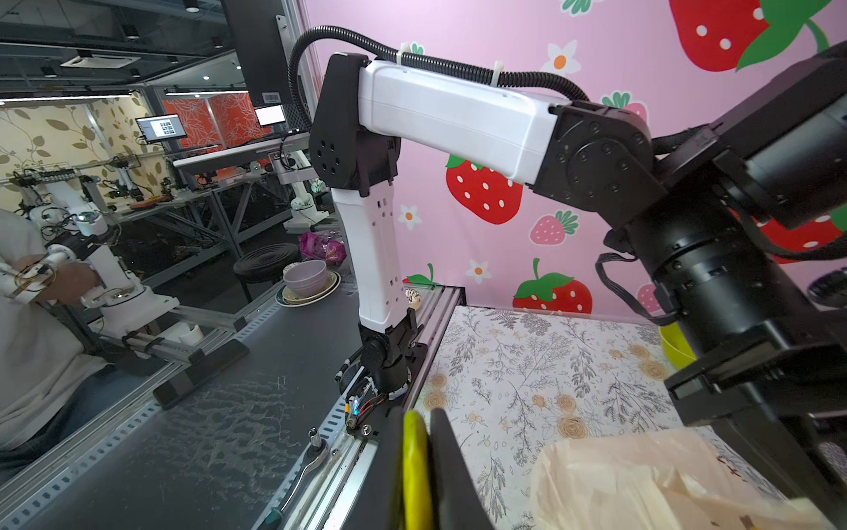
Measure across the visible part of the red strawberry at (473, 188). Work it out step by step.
Physical size ≈ 16.7 cm
Edges: (446, 176), (518, 208)
Size in pixels = √((518 - 446)² + (208 - 176)²) = 79 px
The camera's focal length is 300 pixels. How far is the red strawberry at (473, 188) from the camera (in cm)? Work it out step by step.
Distance from the camera = focal length × physical size / size in pixels = 300 × 16.7 / 79 = 63.4 cm
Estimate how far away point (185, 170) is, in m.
0.755
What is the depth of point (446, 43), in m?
0.547
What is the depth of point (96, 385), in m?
0.689
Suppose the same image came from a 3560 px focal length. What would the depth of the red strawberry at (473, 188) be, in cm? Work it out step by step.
Distance from the camera = focal length × physical size / size in pixels = 3560 × 16.7 / 79 = 752.6 cm
